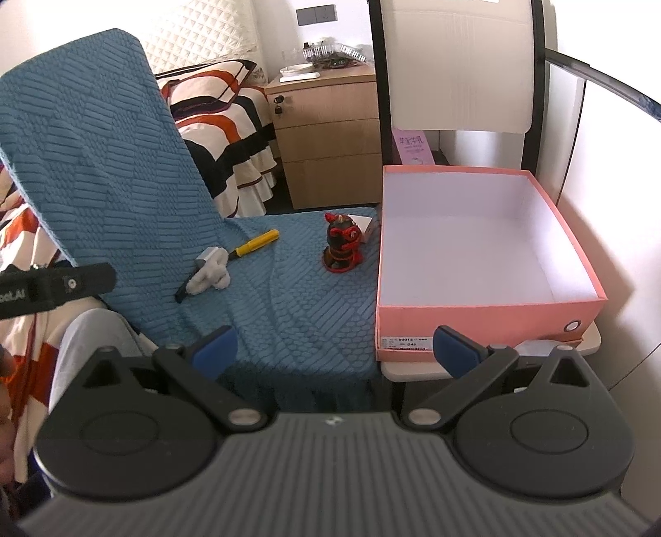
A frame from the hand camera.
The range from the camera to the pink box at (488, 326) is 0.32 m.
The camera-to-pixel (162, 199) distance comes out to 0.51 m.
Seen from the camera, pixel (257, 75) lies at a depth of 1.19 m.
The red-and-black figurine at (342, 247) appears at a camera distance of 0.51 m.
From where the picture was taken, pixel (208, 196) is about 0.66 m away.
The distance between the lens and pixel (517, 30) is 0.38 m.
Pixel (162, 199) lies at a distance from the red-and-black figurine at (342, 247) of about 0.36 m.
